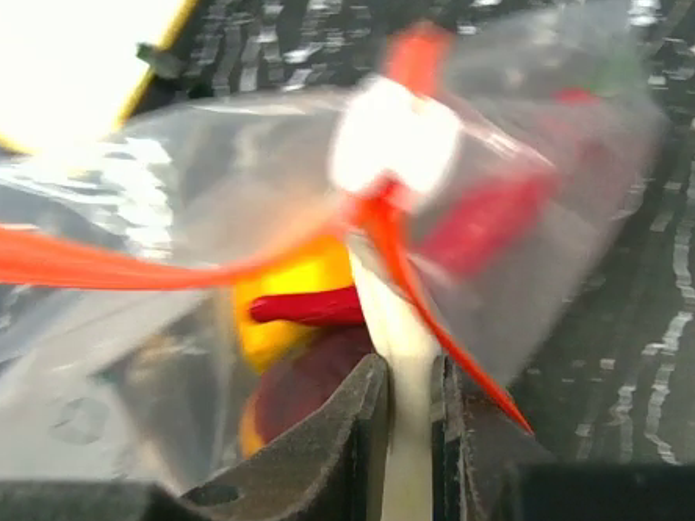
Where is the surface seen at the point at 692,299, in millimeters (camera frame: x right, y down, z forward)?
(139, 16, 257)

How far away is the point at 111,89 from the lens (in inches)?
18.21

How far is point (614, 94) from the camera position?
0.293 m

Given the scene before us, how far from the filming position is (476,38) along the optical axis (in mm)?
345

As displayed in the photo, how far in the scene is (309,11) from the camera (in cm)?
43.6

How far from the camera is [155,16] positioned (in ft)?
1.514

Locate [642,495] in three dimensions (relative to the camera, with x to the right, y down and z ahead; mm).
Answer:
(15, 12, 31)

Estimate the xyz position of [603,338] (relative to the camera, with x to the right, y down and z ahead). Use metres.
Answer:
(0.108, 0.033, 0.274)

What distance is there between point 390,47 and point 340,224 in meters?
0.263

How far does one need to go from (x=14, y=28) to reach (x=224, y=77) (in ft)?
0.433

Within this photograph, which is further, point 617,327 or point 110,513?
point 617,327

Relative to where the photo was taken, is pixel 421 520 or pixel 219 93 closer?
pixel 421 520

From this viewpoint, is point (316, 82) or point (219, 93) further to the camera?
point (219, 93)

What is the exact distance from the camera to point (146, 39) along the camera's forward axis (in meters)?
0.461

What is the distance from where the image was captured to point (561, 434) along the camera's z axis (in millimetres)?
272

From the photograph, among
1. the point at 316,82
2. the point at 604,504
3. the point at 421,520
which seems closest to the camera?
the point at 604,504

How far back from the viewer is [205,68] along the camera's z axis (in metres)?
0.475

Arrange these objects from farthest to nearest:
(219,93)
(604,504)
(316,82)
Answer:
(219,93) → (316,82) → (604,504)

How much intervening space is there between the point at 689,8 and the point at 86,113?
36.1 cm

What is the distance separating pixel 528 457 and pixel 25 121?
0.456 metres

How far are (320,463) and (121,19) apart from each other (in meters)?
0.440

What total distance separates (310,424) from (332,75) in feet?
1.096

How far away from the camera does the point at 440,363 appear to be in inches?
5.22
